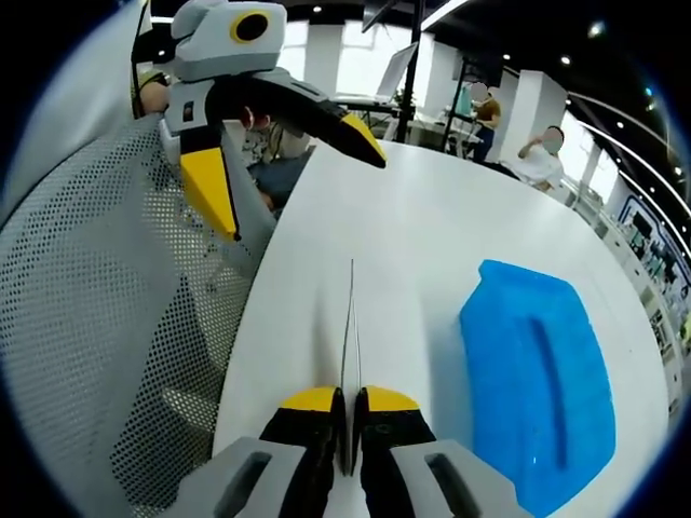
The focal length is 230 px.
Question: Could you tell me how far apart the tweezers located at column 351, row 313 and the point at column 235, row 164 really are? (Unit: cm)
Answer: 17.0 centimetres

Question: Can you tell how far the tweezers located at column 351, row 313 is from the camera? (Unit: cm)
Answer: 15.9 centimetres

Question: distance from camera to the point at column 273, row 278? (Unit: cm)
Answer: 17.3 centimetres

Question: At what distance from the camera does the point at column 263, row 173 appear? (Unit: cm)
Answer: 82.4 centimetres

